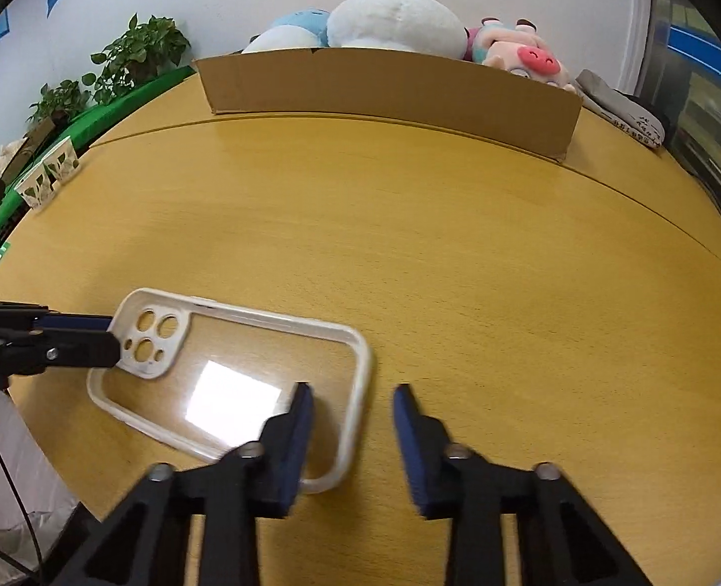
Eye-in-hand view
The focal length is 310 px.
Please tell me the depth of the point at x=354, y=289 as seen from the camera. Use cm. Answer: It's roughly 16.0 cm from the lens.
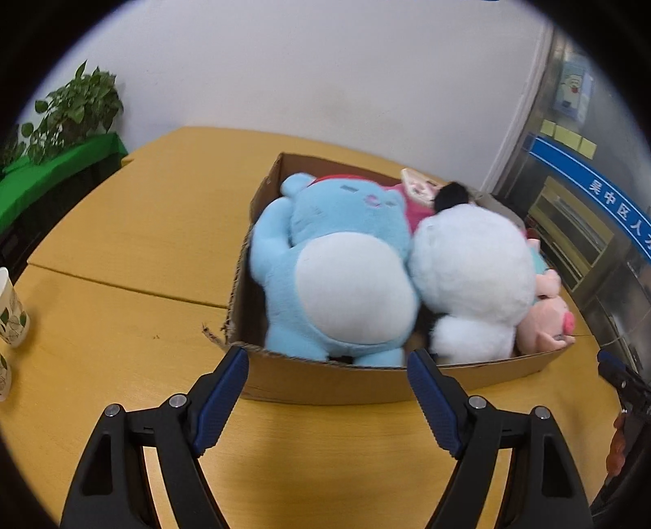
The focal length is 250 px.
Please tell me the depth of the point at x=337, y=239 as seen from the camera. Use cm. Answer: It's roughly 18.2 cm from the lens.
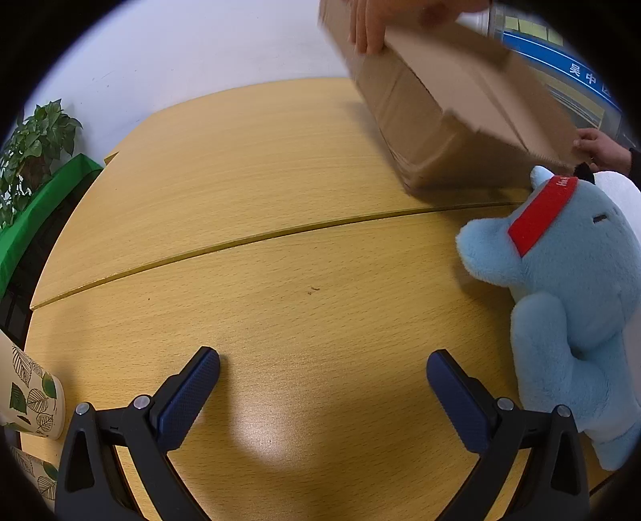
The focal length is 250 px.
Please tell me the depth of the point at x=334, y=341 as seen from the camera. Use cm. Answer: It's roughly 14.6 cm from the lens.
